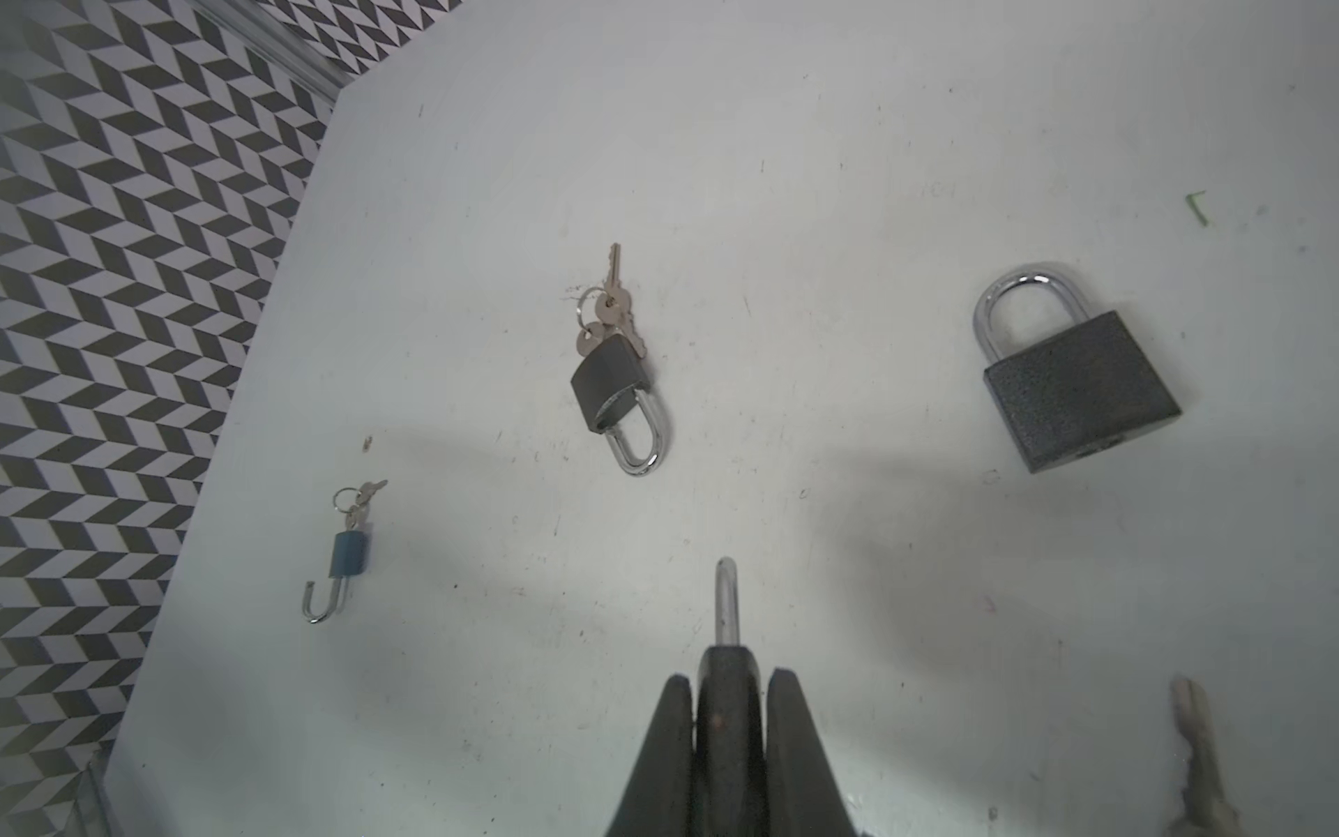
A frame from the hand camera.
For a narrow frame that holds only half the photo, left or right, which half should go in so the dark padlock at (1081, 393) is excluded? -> left
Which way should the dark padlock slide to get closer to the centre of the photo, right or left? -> left
